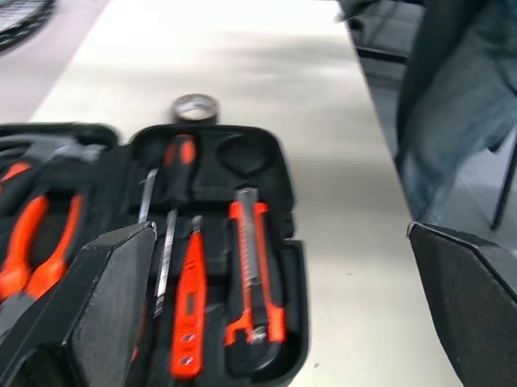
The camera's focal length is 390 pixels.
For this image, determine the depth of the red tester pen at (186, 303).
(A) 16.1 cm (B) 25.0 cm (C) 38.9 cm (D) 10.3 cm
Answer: B
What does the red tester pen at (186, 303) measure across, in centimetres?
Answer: 2.0 cm
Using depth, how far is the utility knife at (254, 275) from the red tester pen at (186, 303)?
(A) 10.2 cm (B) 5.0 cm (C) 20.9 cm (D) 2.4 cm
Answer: B
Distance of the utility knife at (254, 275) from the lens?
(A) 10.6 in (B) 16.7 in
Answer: A
